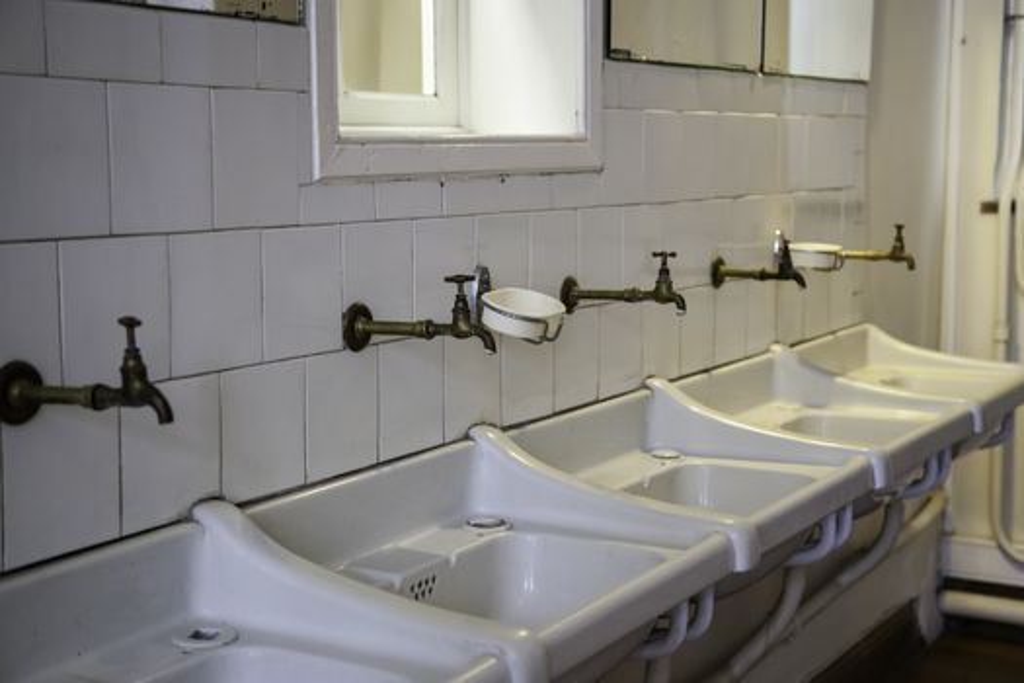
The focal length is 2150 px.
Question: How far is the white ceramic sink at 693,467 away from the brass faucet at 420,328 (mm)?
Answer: 684 mm

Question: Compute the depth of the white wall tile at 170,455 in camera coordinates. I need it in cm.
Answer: 227.1 cm

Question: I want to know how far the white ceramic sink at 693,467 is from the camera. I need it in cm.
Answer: 300.2 cm

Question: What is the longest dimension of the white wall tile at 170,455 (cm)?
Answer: 18.1 cm

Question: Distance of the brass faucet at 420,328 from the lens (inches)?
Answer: 96.5 in

